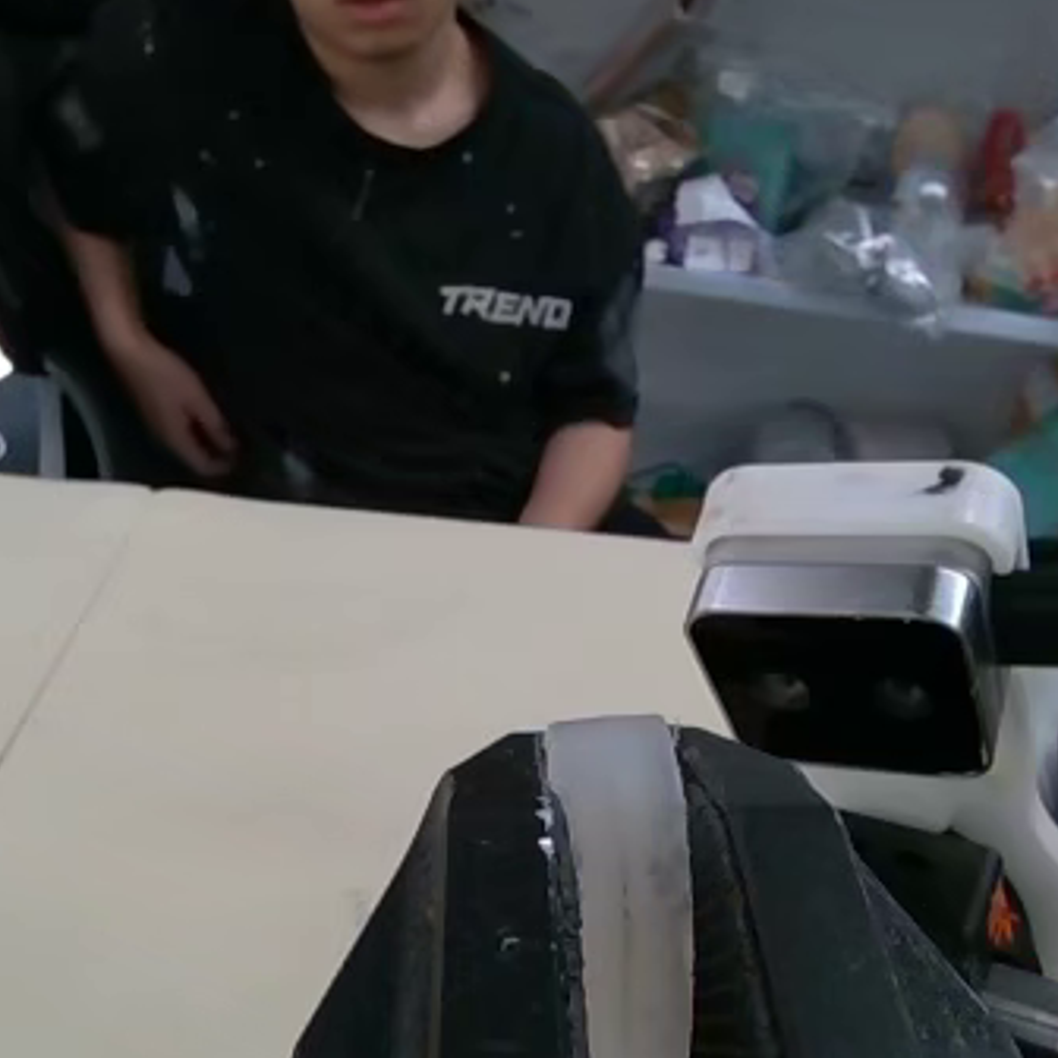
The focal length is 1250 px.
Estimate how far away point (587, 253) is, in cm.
100.4
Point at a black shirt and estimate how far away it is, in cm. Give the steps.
Pixel: (395, 313)
Edges: (190, 360), (543, 75)
Apparent size = sqrt((543 - 190)**2 + (360 - 75)**2) = 454 px
True size ~ 37.0 cm
Distance from the camera = focal length * true size / apparent size = 1250 * 37.0 / 454 = 101.9 cm
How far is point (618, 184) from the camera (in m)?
1.030
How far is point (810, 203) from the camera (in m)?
1.526
